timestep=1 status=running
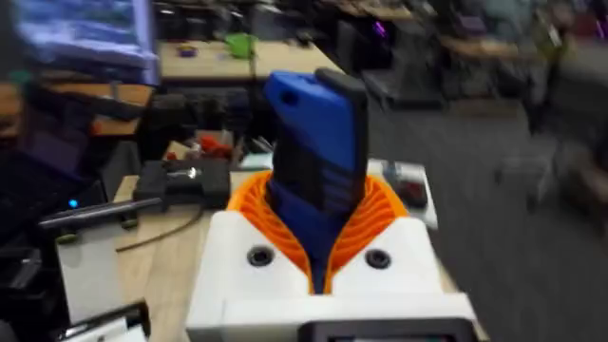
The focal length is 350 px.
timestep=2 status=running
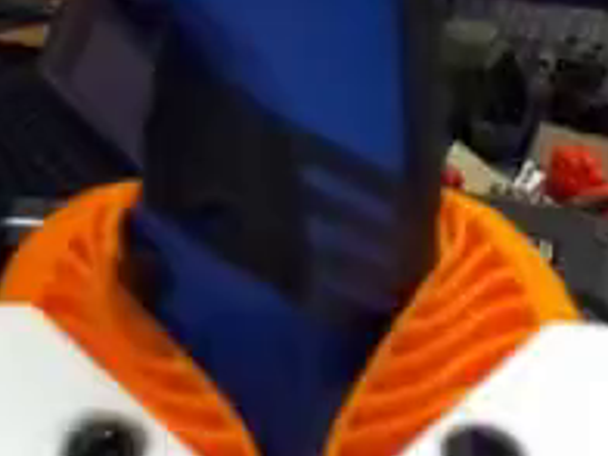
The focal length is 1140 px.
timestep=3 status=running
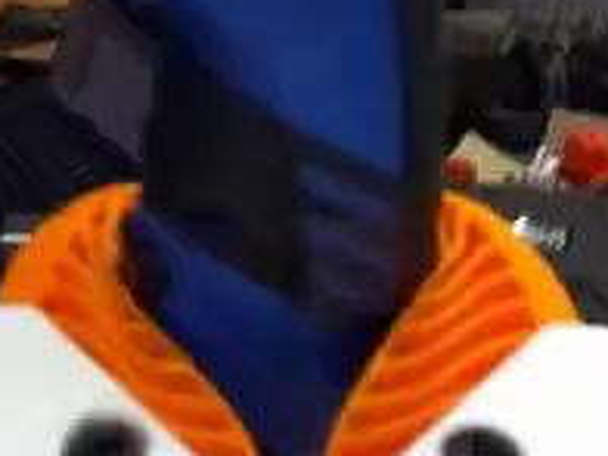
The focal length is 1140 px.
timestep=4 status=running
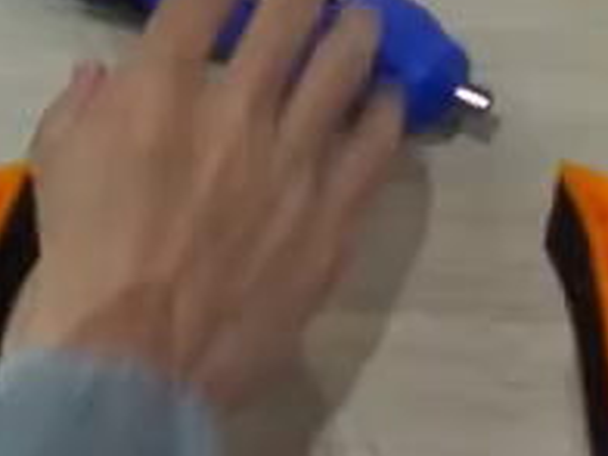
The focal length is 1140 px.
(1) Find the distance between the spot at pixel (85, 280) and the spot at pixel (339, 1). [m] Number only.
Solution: 0.14
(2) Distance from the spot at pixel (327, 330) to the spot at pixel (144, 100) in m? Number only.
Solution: 0.15
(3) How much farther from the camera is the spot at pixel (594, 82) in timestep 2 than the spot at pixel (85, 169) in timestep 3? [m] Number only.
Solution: 1.92
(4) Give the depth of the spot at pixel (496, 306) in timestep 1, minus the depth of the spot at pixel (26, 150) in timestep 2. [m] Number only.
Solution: 0.81
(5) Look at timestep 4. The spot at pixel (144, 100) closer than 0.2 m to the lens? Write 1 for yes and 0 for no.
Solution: 0
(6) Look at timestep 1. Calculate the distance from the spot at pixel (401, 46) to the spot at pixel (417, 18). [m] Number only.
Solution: 0.40
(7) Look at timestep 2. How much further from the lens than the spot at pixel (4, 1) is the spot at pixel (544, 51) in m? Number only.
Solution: 1.48
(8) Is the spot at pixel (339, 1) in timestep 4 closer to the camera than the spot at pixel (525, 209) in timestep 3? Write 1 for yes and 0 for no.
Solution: 1
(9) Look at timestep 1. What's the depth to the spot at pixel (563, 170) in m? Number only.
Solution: 2.67
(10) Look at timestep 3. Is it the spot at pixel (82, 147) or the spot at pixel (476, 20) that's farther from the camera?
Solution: spot at pixel (476, 20)
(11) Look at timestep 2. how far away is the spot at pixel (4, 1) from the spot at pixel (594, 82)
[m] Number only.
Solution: 1.79
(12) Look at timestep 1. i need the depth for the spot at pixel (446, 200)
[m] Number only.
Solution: 2.66
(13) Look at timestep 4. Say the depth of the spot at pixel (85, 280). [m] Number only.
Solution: 0.29
